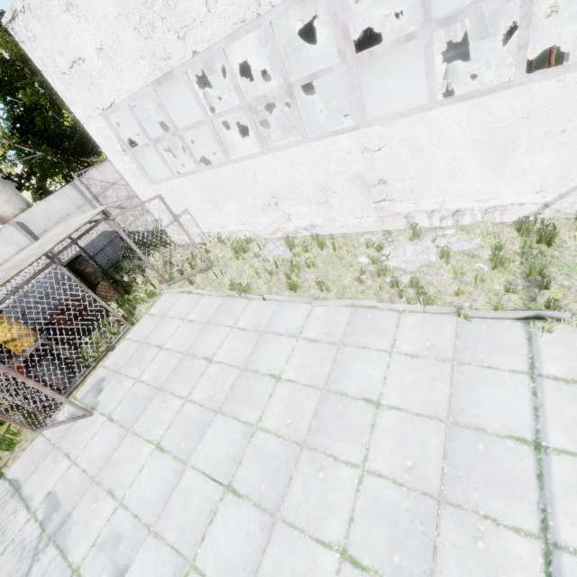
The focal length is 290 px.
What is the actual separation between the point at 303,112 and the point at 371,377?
35.3 ft

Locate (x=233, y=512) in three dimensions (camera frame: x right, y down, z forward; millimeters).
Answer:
(-852, 3443, 4434)

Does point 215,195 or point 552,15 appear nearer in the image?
point 215,195

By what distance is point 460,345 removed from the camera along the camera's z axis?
4.91 metres

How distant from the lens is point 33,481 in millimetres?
6391

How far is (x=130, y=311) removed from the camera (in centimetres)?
980

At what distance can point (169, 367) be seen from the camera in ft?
24.1

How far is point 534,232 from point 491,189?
1220 mm

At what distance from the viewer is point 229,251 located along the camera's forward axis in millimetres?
10219

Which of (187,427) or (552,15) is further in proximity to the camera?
(552,15)

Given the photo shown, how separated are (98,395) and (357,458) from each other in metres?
6.92

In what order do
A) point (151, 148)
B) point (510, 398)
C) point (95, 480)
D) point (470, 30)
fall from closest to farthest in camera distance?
1. point (510, 398)
2. point (95, 480)
3. point (470, 30)
4. point (151, 148)

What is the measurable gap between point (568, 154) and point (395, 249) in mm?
3380

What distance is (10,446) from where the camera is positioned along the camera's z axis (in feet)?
24.1

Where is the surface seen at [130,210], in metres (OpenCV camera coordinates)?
(-4.66, -2.30, 8.50)

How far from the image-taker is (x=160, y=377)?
722 centimetres

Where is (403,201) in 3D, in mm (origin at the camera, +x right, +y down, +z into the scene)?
(2840, -2150, 7129)

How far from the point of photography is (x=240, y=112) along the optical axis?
51.8 ft

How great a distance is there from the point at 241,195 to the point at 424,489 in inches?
333

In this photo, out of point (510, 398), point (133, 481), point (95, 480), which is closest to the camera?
point (510, 398)

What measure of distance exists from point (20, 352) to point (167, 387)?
152 inches

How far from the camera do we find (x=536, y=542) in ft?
10.2

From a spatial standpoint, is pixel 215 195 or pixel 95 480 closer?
pixel 95 480
